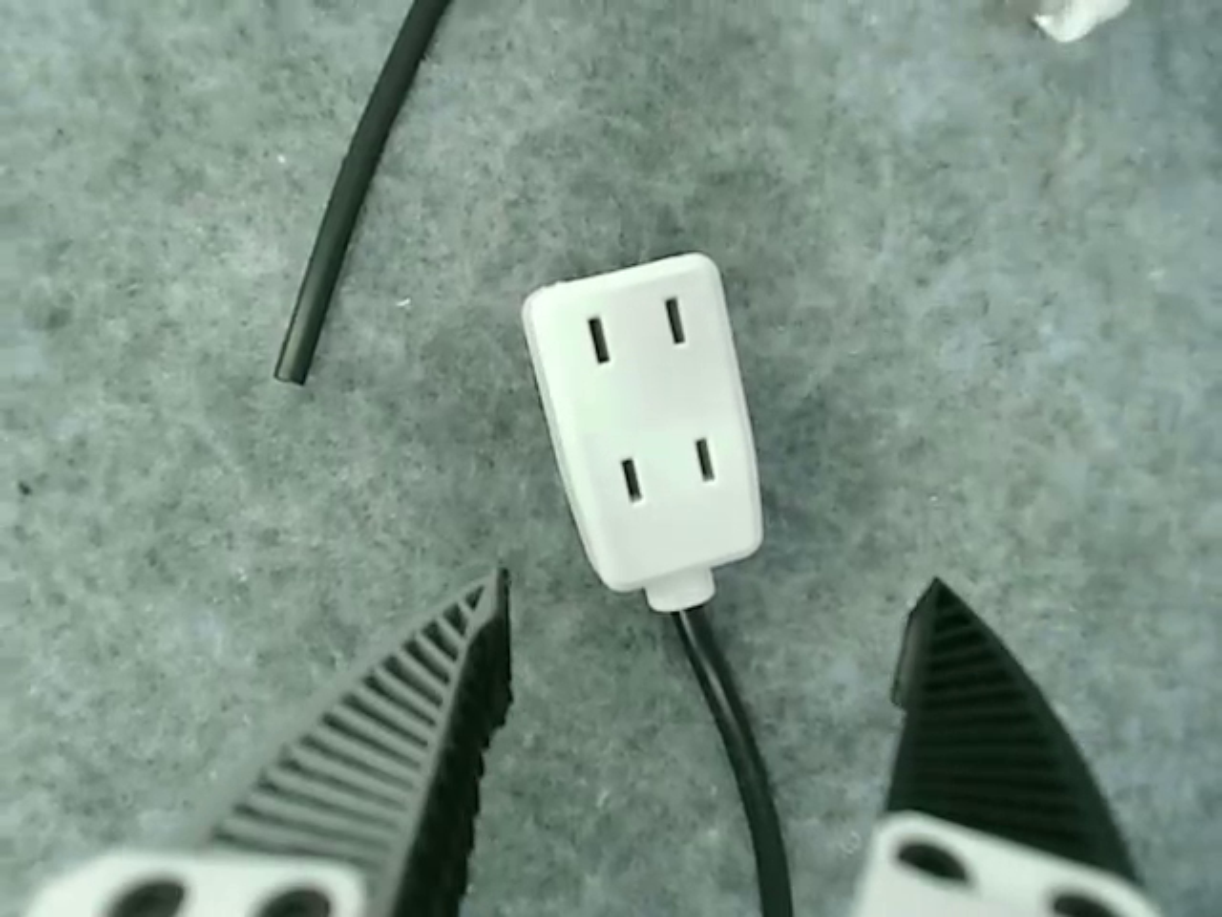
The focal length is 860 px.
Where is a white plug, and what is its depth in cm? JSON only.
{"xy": [634, 358], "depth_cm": 12.9}
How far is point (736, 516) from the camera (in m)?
0.135
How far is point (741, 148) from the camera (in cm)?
15.6
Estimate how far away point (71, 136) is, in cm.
14.0
